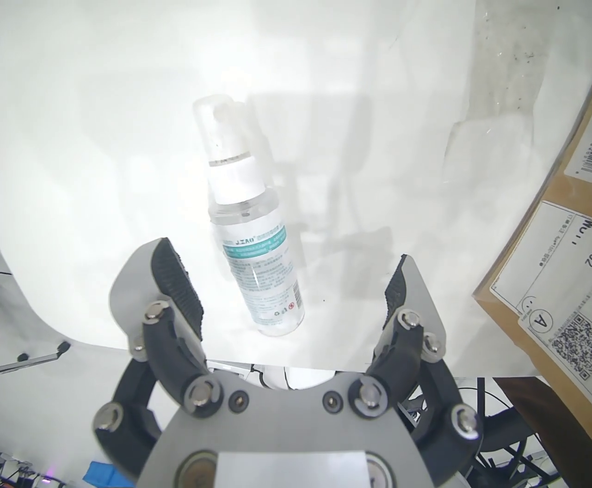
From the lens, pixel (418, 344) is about 7.8 cm away.
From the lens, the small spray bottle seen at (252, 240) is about 11.7 cm away.
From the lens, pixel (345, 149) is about 12.6 cm away.
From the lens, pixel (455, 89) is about 10.9 cm away.
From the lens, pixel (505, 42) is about 9.6 cm away.
